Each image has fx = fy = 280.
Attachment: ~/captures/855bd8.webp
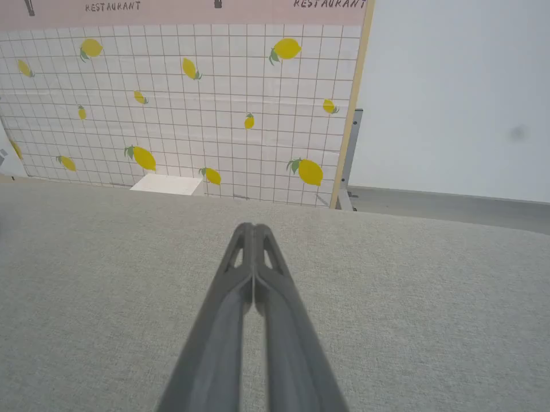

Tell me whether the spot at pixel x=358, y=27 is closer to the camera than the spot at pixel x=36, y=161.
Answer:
Yes.
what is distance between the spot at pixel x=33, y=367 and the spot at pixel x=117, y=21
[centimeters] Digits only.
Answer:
89.6
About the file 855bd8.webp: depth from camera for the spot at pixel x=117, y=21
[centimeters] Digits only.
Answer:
74.9
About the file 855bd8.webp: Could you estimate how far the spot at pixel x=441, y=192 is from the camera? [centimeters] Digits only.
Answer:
113.2
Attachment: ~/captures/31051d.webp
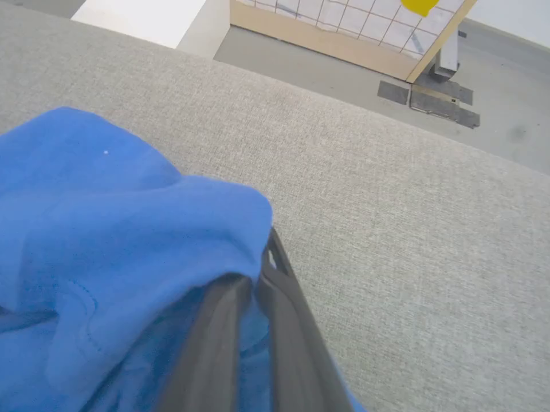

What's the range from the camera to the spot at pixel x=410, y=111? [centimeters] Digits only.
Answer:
69.9
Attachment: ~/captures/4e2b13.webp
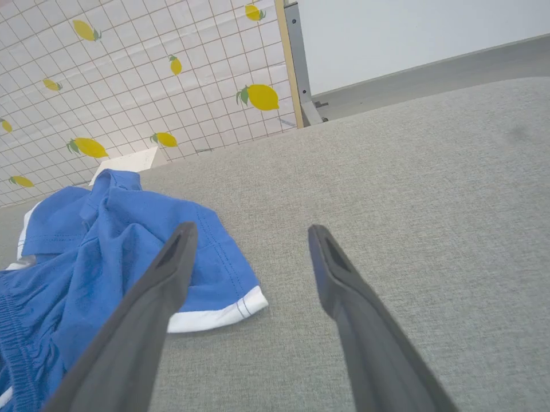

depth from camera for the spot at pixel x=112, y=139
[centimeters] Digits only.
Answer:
86.0
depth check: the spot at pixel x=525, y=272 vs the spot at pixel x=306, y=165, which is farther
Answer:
spot at pixel x=306, y=165
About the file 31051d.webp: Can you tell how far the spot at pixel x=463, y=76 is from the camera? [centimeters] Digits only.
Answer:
75.8
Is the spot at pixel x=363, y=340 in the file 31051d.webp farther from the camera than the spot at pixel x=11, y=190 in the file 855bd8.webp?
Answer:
No.
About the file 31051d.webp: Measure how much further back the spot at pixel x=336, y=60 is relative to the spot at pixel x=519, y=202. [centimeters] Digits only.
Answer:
50.6
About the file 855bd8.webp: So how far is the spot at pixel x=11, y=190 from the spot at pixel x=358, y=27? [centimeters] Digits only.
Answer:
85.0
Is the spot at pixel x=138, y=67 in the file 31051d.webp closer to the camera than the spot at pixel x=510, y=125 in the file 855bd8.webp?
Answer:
Yes.
